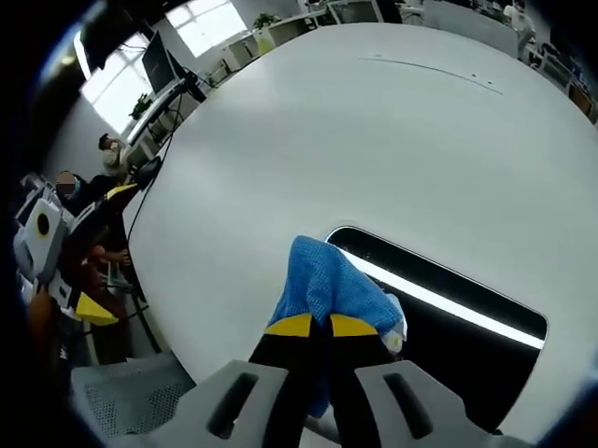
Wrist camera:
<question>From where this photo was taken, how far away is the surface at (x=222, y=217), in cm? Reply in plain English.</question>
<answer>The range from the camera to the surface at (x=222, y=217) is 20.9 centimetres.</answer>
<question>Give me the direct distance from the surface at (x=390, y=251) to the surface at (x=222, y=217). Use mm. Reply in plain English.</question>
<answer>The surface at (x=390, y=251) and the surface at (x=222, y=217) are 176 millimetres apart.</answer>
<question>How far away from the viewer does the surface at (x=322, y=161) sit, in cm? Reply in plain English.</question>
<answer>The surface at (x=322, y=161) appears at a camera distance of 19.6 centimetres.</answer>
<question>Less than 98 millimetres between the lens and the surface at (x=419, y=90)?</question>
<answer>no</answer>
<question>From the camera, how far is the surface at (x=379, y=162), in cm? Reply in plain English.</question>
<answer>Along the camera's viewing axis, the surface at (x=379, y=162) is 17.4 centimetres out.</answer>
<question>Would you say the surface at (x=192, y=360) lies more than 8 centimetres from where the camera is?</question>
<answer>yes</answer>
